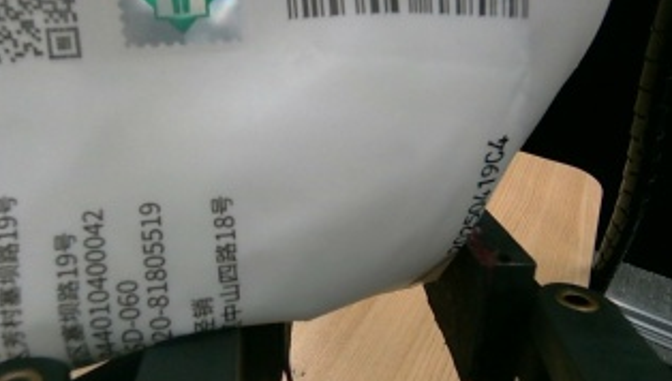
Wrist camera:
### Is the surface at 396,189 less than 1 inch out from the lens? Answer yes or no.
no

### what's the real distance the pouch at 182,135 to the surface at 551,337
Use inches.
2.3

### Depth estimate for the pouch at 182,135, please. Use inches.
2.3

### Tell me the distance between the camera and the surface at 392,161. Use inches.
2.5

